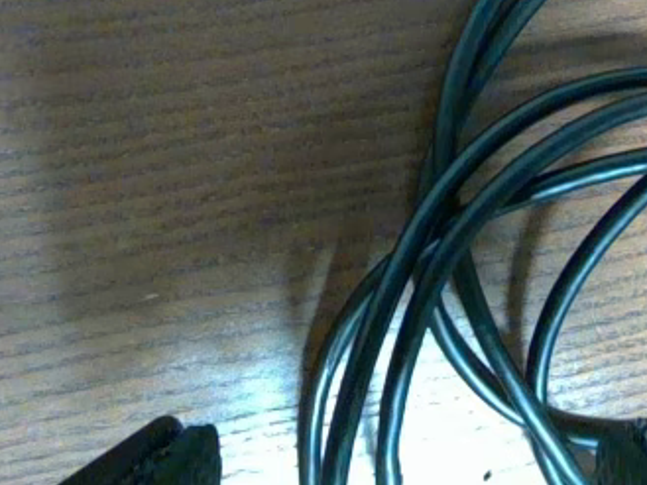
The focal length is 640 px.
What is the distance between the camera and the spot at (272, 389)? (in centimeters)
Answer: Around 13.0cm
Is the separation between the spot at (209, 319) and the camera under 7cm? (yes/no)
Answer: No
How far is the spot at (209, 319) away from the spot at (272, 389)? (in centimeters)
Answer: Around 1.9cm
